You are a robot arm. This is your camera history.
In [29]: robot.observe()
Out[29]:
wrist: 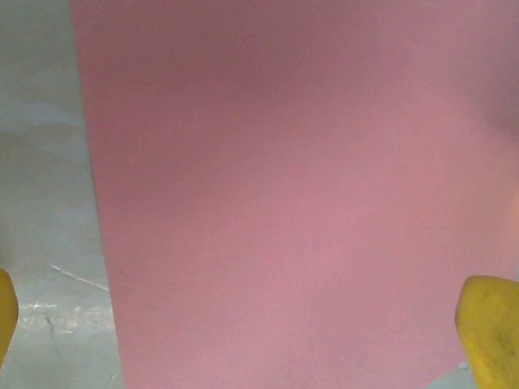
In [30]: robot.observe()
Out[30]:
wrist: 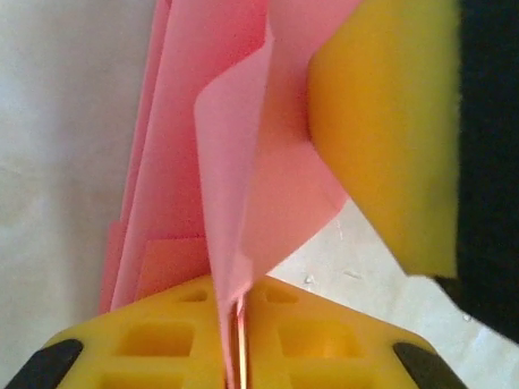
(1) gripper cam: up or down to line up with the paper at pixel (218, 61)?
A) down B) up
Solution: B
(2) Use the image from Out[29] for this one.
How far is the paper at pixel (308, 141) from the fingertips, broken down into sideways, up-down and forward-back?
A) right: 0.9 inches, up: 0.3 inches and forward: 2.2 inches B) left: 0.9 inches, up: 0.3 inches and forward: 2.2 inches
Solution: A
